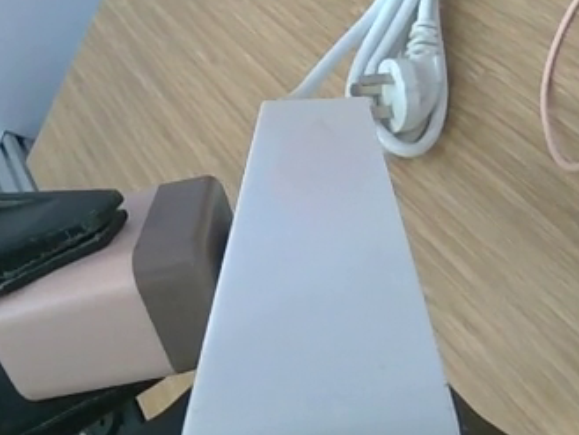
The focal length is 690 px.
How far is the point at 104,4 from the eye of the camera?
668mm

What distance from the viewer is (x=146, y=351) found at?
0.125 metres

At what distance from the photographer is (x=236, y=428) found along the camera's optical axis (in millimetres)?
74

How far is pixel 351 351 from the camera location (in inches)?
3.36

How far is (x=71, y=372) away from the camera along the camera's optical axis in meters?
0.130

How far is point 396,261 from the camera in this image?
4.19 inches

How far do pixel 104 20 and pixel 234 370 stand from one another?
0.632 meters

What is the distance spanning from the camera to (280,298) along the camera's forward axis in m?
0.098

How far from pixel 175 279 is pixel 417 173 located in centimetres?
25.3

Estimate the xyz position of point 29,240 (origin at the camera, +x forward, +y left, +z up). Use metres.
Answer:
(0.126, 0.046, -0.004)

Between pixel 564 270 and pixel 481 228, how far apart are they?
4.7 centimetres

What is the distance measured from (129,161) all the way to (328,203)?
47.0 centimetres

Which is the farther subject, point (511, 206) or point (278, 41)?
point (278, 41)

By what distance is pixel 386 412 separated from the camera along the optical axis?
0.244ft

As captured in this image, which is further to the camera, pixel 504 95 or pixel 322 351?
pixel 504 95

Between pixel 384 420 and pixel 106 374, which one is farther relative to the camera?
pixel 106 374

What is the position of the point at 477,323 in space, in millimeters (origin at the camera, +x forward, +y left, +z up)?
(311, -87, -49)
